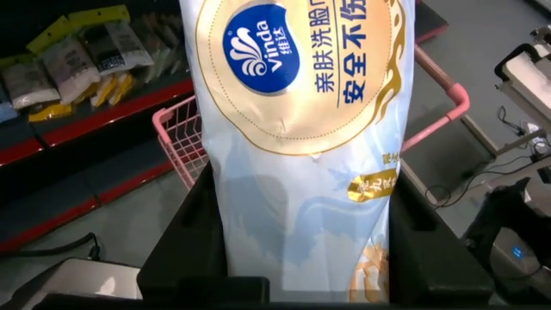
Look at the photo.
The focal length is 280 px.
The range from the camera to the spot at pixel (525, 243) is one hundred thirty-five centimetres.
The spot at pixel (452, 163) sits one hundred sixty-eight centimetres from the camera.
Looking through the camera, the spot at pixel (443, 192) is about one hundred fifty-eight centimetres away.
